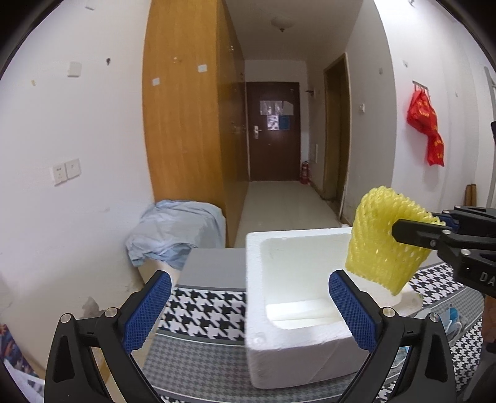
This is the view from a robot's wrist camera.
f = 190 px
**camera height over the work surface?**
approximately 29.9 cm

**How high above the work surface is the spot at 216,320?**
approximately 0.0 cm

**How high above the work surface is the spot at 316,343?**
approximately 16.2 cm

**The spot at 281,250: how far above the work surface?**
approximately 14.1 cm

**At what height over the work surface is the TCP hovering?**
approximately 21.2 cm

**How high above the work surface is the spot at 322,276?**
approximately 8.8 cm

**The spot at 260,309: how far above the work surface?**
approximately 16.2 cm

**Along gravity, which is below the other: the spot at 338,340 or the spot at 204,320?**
the spot at 204,320

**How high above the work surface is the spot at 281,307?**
approximately 2.8 cm

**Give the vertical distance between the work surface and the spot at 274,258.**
approximately 12.9 cm

